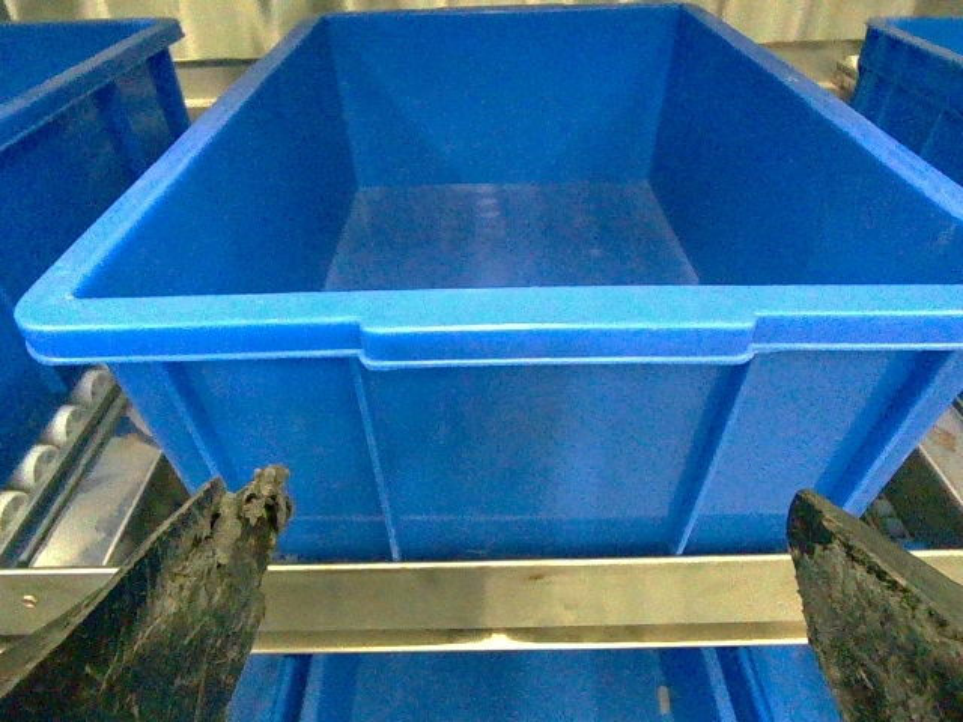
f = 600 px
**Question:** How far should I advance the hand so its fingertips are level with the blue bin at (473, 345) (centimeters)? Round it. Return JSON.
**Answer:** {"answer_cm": 8}

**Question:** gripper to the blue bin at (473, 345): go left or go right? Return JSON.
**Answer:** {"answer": "left"}

